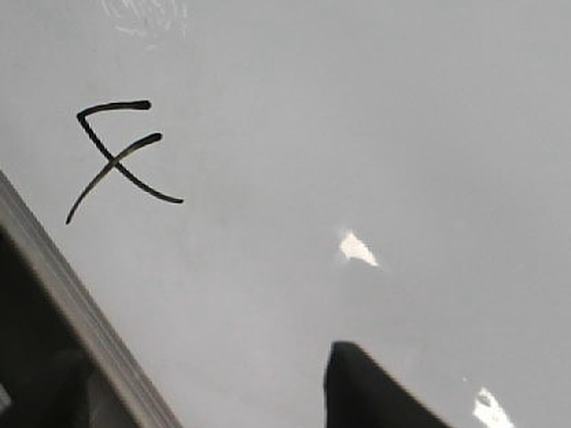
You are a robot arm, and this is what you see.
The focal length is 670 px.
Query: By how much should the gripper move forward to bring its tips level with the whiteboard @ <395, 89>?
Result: I'd say 21.6 centimetres.
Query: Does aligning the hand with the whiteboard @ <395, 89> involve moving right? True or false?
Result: True.
